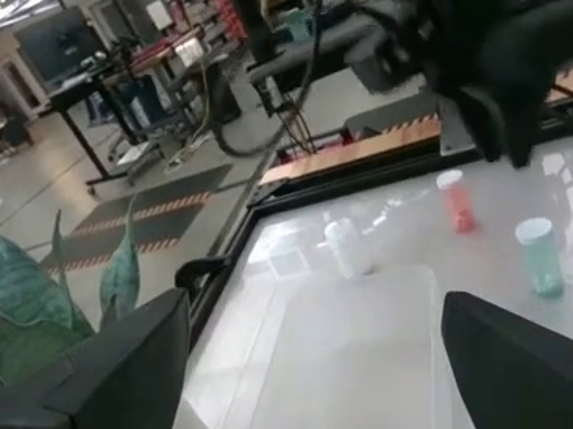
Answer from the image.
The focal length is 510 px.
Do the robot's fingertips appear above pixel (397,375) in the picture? yes
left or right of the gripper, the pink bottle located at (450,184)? right
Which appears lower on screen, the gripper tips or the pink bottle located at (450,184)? the gripper tips
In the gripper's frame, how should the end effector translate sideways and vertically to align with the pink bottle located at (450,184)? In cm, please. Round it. right 16, down 8
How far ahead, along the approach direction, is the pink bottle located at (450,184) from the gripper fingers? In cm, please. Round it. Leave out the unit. 39
